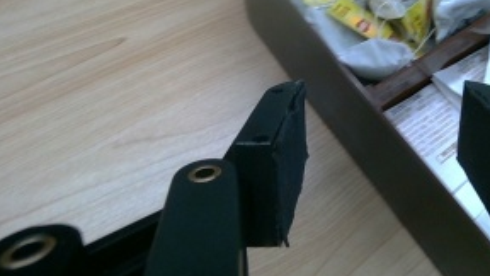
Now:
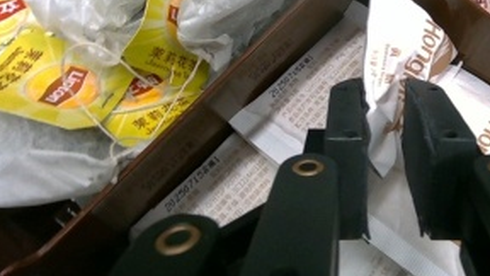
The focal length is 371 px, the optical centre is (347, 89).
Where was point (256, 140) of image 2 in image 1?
[451, 86]
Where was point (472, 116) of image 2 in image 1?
out of view
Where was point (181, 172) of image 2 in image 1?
[402, 96]
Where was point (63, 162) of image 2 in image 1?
[391, 48]
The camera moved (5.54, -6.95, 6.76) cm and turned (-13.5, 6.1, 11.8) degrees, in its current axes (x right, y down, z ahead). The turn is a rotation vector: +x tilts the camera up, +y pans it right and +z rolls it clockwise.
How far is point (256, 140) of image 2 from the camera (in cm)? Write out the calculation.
In image 1: (451, 86)
Lens distortion: small
Without the rotation = (451, 86) rotated by (13.5, -6.1, -11.8) degrees = (401, -19)
Parallax in y = -19 - 140 = -159 px
Pixels from centre = -19 - 89 = -108 px
Depth = (focal length * move down - pixels from centre * move ahead) / parallax = (371 * (-6.95) - (-108) * 6.76) / (-159) = (-2578.45 - (-730.08)) / (-159) = -1848.37 / (-159) = 11.6 cm
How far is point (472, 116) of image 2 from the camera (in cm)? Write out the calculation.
In image 1: out of view, so can't triangulate
Depth by eye ~ 12.2 cm
